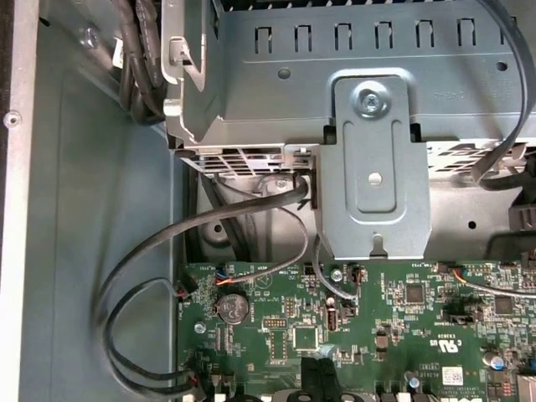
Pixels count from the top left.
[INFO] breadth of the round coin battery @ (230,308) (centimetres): 2
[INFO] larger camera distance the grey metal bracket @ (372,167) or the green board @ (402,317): green board
